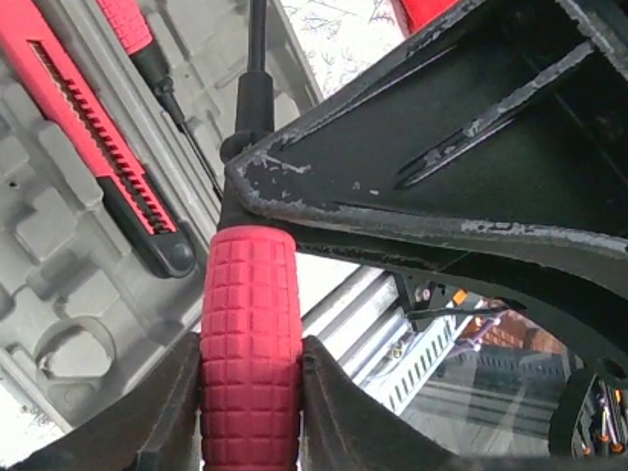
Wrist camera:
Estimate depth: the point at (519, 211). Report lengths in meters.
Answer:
about 0.13 meters
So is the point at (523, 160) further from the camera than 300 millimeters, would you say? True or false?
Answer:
false
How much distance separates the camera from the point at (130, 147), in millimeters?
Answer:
about 288 millimeters
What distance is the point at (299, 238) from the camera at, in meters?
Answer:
about 0.14 meters
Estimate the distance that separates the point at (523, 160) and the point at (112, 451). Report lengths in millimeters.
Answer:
about 105 millimeters
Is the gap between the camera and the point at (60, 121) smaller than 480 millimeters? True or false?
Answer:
true
